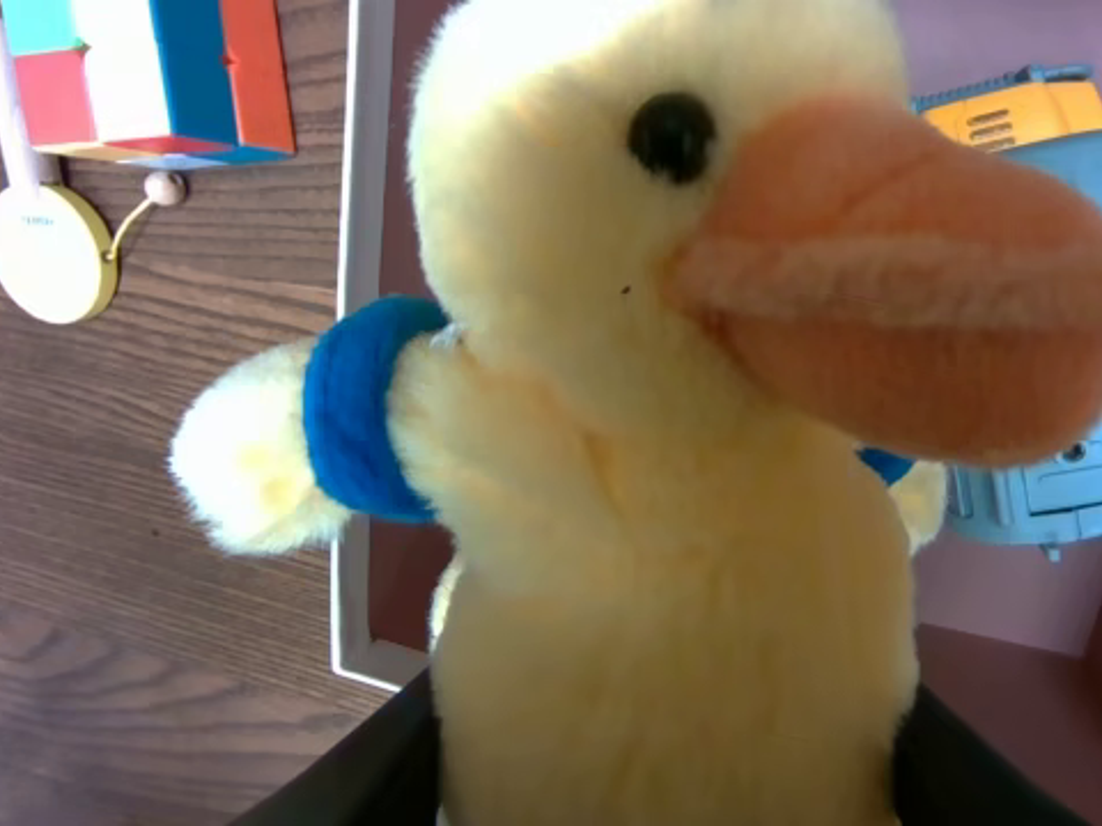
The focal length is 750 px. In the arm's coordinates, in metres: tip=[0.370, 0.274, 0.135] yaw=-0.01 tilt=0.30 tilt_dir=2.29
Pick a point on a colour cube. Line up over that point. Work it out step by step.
Colour cube: pixel (150, 76)
Where the gripper would land: (655, 683)
Error right in the image ≈ -0.161 m
Error up in the image ≈ 0.099 m
Image right, in the arm's axes = (cos(yaw), sin(yaw)) = (cos(-0.01), sin(-0.01)) = (1.000, -0.010)
Image up, in the arm's axes = (-sin(yaw), cos(yaw)) = (0.010, 1.000)
Move = error right × image right + error up × image up = -0.161 × (1.000, -0.010) + 0.099 × (0.010, 1.000) = (-0.160, 0.101) m
Goal = tip + move = (0.370, 0.274) + (-0.160, 0.101) = (0.210, 0.375) m
Distance to move = √((-0.160)² + 0.101²) = 0.189 m
Lined up to begin with (within 0.02 m)? 0.189 ≥ 0.02, so no
